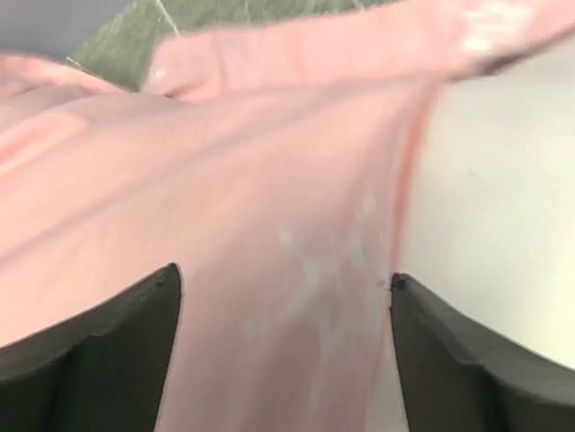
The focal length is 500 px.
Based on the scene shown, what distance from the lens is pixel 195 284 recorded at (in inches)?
9.12

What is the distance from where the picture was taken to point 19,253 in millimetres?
247

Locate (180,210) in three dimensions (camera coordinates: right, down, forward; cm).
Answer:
(-5.2, -0.3, 24.7)

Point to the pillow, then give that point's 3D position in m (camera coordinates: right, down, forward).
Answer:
(564, 206), at (0.123, -0.004, 0.217)

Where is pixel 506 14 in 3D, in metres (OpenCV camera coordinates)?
(0.125, -0.115, 0.283)

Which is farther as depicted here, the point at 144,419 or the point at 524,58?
the point at 524,58

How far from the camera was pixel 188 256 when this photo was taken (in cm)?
23.8

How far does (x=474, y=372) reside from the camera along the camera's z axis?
7.7cm

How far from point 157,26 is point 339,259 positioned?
0.954ft

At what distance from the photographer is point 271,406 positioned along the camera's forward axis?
209mm

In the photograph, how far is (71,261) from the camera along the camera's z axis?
242 mm

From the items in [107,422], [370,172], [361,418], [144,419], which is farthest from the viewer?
[370,172]

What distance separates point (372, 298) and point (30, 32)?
314 millimetres

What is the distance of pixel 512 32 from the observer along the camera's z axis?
0.919 feet

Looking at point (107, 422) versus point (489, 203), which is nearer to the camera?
point (107, 422)

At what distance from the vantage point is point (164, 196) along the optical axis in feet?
0.821

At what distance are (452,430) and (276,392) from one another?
13.3 cm

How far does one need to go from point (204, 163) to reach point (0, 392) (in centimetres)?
19.6
